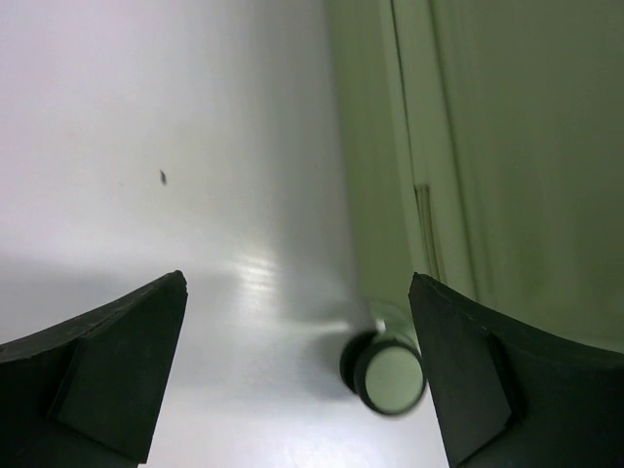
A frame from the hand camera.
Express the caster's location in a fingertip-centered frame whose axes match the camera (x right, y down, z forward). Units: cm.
[5.4, 7.8, 12.6]
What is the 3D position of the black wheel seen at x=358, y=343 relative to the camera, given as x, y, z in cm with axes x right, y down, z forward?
[3.4, 8.8, 30.8]
